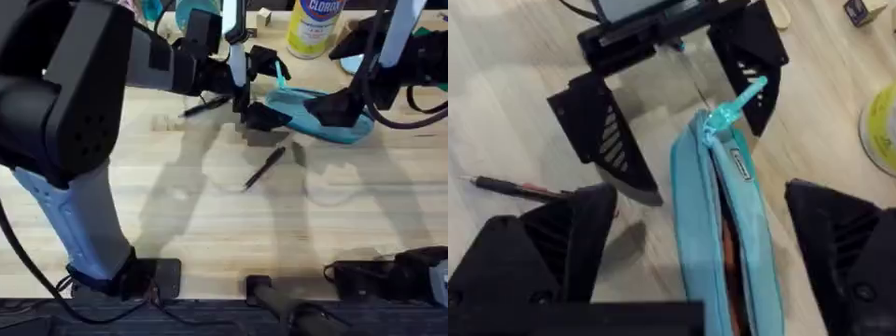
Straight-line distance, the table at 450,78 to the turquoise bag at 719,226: 30.0 cm.
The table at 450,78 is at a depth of 37.8 cm.
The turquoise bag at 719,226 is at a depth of 27.8 cm.
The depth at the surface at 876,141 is 37.4 cm.
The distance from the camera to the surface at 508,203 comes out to 36.2 cm.
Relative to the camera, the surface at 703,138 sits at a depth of 28.9 cm.
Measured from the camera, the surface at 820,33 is 42.2 cm away.
